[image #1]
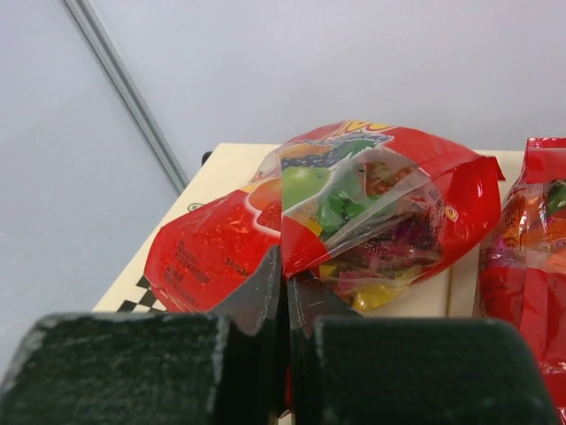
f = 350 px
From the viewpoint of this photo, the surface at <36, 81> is fifty-three centimetres away.
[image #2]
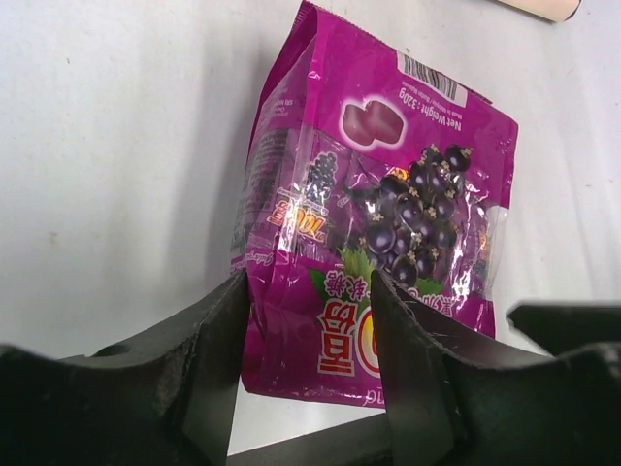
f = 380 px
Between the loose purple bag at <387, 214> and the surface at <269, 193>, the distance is five centimetres.
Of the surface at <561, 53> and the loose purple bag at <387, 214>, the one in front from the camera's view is the loose purple bag at <387, 214>.
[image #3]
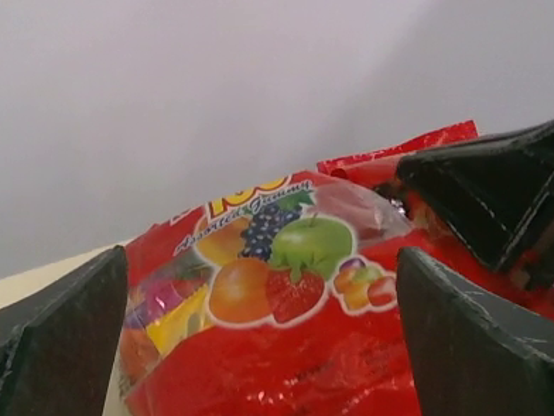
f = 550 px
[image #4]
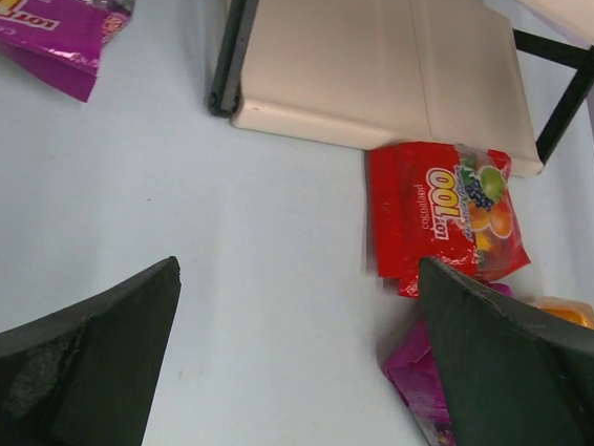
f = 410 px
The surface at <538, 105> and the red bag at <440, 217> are forty-one centimetres apart.
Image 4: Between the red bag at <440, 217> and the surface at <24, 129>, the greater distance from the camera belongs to the red bag at <440, 217>.
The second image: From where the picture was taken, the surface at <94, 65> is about sixteen centimetres away.
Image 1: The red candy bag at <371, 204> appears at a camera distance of thirteen centimetres.
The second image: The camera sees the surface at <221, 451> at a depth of ten centimetres.
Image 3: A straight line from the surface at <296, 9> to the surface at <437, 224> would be twenty-eight centimetres long.
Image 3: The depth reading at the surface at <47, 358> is ten centimetres.
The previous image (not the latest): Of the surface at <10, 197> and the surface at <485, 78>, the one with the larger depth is the surface at <485, 78>.
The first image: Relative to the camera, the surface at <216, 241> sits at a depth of fifteen centimetres.
